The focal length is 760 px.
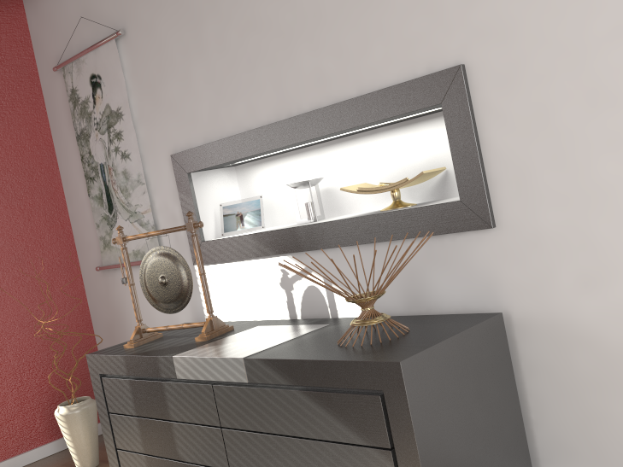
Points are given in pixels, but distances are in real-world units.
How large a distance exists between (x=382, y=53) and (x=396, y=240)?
0.64 meters

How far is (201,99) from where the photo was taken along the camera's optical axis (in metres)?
3.24

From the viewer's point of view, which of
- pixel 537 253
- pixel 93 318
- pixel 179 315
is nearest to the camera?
pixel 537 253

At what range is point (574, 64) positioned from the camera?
2046 millimetres

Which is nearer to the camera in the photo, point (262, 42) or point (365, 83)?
point (365, 83)

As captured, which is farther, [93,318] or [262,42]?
[93,318]

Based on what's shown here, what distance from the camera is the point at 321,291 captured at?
9.59 feet

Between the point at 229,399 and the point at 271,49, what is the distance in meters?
1.31

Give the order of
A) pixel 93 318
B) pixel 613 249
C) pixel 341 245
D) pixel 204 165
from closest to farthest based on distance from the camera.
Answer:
pixel 613 249 < pixel 341 245 < pixel 204 165 < pixel 93 318

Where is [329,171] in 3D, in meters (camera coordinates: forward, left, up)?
(3.13, -0.07, 0.26)

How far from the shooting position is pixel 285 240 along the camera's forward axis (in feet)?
9.80

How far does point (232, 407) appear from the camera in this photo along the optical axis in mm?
2505

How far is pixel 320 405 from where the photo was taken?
2.19m

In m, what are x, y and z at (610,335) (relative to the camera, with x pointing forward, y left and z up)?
(2.12, -0.84, -0.29)

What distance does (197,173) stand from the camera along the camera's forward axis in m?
3.41

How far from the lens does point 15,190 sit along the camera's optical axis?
407 centimetres

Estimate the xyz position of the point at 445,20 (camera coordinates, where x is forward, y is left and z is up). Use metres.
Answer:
(2.31, -0.41, 0.66)

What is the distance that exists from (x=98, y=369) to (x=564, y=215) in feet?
6.40

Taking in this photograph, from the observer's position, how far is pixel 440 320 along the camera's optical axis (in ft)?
7.74

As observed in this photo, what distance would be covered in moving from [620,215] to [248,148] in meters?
1.52

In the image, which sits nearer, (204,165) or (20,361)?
(204,165)

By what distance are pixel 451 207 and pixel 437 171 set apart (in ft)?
0.96

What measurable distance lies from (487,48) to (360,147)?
852 millimetres
